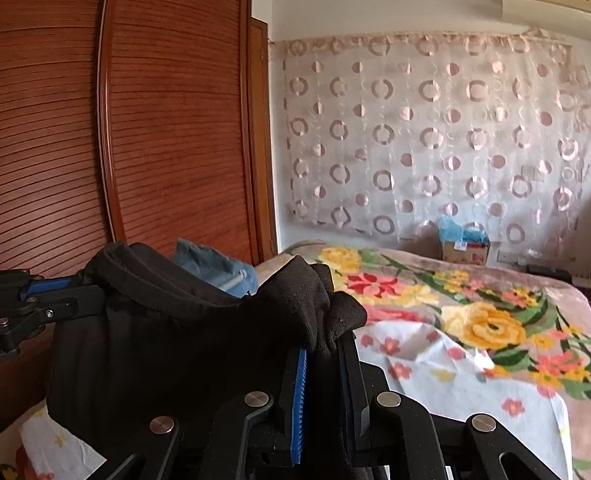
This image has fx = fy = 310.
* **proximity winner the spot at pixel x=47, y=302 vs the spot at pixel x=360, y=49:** The spot at pixel x=47, y=302.
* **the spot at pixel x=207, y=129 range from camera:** 125 centimeters.
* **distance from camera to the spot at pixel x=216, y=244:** 138 centimeters.
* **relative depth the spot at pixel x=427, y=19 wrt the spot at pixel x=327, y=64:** -42 centimeters.
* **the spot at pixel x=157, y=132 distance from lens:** 103 centimeters.
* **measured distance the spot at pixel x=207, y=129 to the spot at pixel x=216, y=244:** 49 centimeters.
